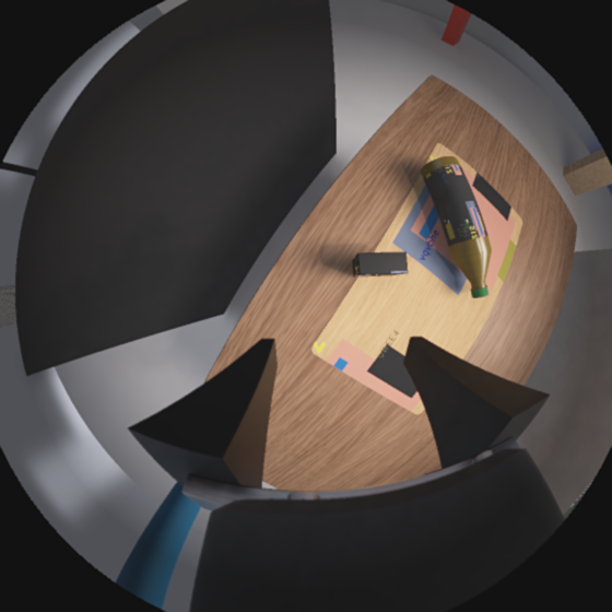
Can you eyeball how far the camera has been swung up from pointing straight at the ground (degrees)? ~10°
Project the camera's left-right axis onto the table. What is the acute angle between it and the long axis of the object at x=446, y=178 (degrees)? ~74°
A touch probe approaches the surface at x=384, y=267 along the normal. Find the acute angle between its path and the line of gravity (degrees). ~0°
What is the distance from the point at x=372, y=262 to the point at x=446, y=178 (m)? ~0.177 m
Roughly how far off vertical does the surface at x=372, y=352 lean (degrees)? ~90°
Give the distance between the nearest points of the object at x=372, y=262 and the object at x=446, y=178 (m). ~0.092 m
